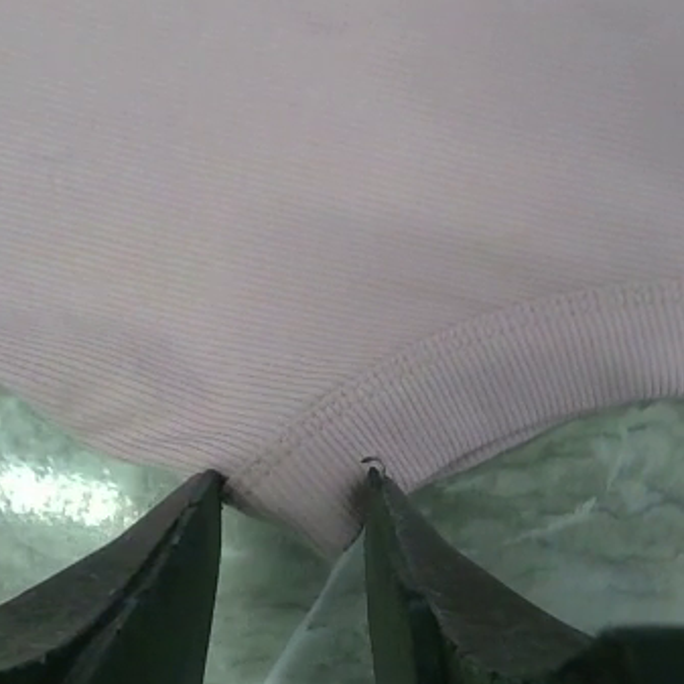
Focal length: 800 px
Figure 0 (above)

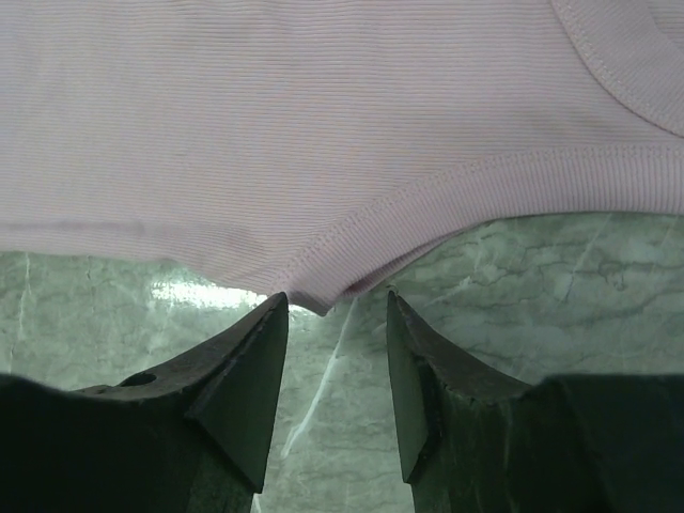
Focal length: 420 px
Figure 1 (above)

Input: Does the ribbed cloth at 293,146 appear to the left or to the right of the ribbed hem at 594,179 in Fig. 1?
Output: Left
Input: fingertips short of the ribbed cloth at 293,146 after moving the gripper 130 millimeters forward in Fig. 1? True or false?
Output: False
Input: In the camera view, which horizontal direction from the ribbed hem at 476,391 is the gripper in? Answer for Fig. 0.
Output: Left
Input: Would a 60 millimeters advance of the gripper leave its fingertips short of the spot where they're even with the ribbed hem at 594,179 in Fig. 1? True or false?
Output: False
